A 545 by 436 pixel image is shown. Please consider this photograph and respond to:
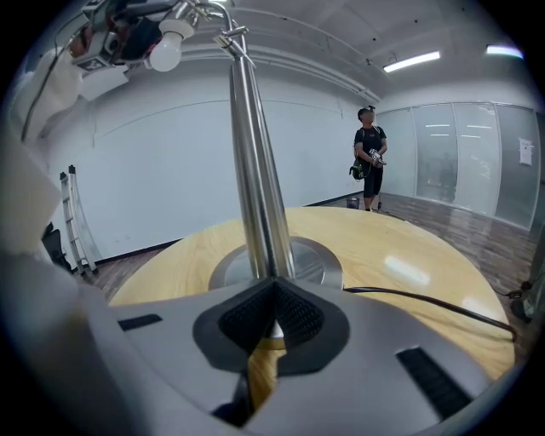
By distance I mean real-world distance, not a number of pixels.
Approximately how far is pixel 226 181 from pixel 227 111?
1.236 meters

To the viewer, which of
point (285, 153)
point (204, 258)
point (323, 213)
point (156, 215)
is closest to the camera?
point (204, 258)

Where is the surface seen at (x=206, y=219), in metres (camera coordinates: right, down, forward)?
(-1.163, 0.079, 2.095)

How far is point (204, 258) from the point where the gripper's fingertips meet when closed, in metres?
0.181

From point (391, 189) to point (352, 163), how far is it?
1587mm

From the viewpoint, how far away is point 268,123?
6.826 ft

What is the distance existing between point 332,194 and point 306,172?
3.147ft

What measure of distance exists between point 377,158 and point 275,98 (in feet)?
7.005

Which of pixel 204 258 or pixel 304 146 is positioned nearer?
pixel 204 258

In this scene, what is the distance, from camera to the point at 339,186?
3.062 meters

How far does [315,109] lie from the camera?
234.1 centimetres

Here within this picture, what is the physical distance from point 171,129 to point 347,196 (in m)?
4.187

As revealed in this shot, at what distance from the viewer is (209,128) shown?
1.757 m

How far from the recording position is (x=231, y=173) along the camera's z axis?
2080 millimetres

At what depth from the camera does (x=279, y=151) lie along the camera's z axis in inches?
90.28

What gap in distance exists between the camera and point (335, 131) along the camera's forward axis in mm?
2664

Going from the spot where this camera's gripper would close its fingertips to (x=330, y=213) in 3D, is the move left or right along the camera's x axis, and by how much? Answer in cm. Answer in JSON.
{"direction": "right", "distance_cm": 17.8}

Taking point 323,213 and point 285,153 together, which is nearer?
point 323,213

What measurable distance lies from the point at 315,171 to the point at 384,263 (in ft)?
9.367

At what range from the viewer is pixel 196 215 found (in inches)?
79.34

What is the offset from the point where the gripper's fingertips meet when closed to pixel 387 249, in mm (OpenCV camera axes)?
(204, 6, 66)

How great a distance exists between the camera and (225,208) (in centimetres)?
217.9

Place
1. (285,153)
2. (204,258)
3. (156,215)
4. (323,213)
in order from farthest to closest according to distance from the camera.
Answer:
(285,153)
(156,215)
(323,213)
(204,258)

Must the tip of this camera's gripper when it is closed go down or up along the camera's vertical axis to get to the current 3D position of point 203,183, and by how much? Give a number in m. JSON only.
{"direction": "up", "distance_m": 0.574}

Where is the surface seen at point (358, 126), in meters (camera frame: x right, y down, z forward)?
(2.498, -2.597, 2.912)

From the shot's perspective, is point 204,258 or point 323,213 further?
point 323,213

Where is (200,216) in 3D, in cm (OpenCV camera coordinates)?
(-125.5, 3.4, 204.8)
